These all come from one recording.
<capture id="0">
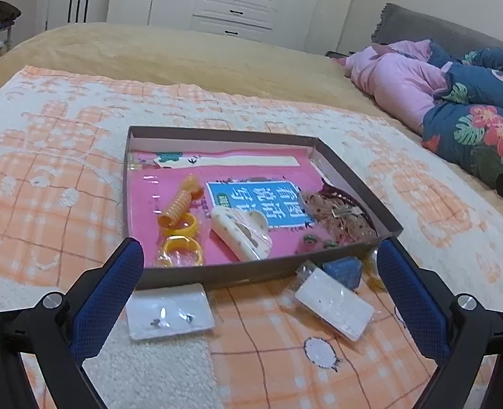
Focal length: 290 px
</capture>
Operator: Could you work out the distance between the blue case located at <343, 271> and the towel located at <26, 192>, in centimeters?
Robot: 34.1 cm
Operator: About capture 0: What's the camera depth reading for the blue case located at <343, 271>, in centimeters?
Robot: 25.5 cm
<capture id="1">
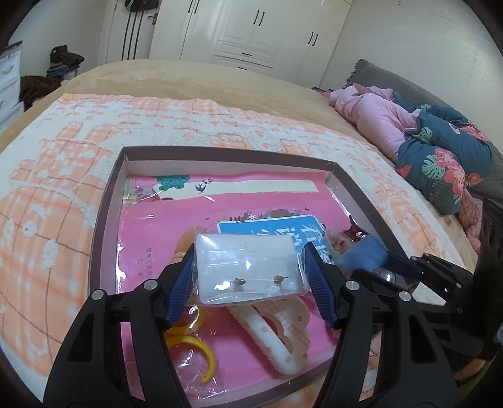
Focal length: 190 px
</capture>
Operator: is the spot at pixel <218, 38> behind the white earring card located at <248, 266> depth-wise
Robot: yep
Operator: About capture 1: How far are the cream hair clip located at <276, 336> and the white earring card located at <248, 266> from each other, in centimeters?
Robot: 5.0 cm
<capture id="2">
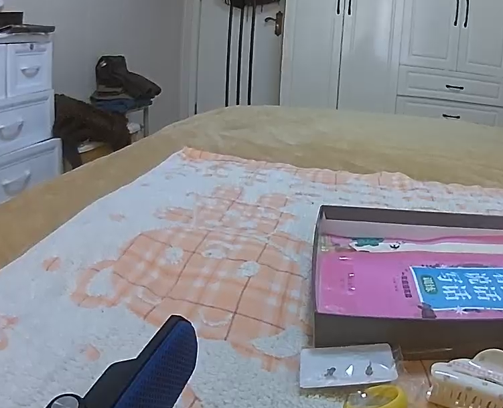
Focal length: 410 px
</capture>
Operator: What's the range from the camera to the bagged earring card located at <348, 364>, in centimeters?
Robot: 25.5 cm
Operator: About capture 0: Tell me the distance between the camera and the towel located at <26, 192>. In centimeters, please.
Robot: 24.7 cm
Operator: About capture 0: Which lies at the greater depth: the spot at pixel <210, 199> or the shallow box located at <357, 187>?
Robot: the shallow box located at <357, 187>
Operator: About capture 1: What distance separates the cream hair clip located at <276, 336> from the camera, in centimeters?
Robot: 9.8 cm
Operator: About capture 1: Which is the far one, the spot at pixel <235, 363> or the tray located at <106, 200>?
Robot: the tray located at <106, 200>
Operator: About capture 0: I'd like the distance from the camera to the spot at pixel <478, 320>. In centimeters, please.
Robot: 5.7 cm
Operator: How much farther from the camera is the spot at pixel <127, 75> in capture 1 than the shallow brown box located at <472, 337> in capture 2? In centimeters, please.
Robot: 28.4 cm
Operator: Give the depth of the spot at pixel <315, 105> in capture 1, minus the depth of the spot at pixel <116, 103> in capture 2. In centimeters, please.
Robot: -134.2 cm
